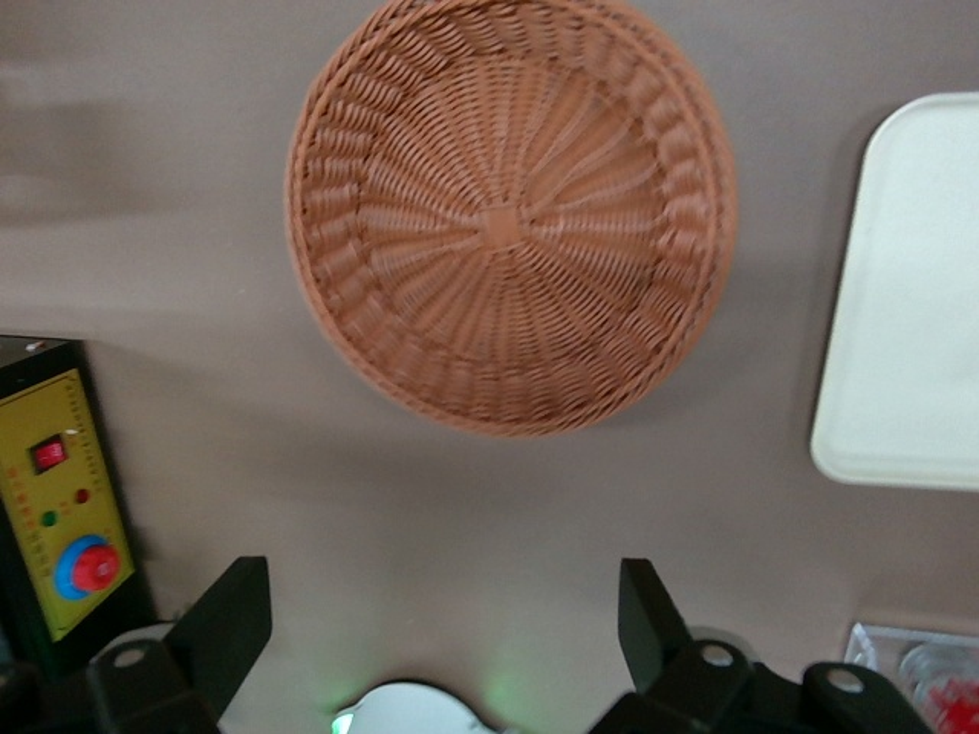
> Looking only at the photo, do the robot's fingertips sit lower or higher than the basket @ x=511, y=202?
In the photo, the robot's fingertips appear lower than the basket @ x=511, y=202.
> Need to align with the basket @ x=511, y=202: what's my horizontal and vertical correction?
Shift it 26 mm to the right and 129 mm up.
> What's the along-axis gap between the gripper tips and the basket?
About 273 mm, forward only.
